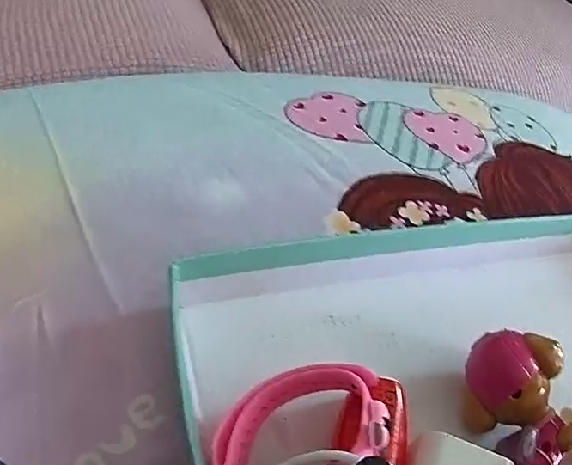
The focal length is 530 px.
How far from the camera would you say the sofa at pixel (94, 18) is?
427 millimeters

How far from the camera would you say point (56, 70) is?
373 millimeters

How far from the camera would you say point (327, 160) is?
309 millimeters

